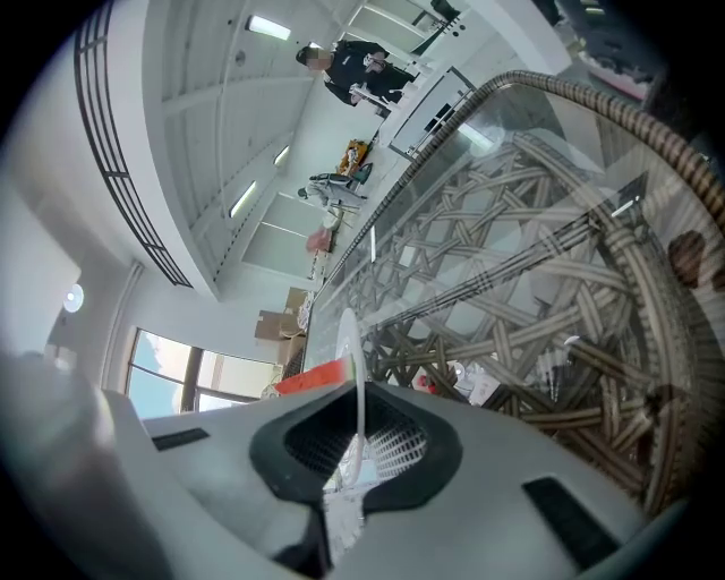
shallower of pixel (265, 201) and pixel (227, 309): pixel (227, 309)
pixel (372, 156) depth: 3.71 meters
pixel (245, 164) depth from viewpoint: 2.60 meters
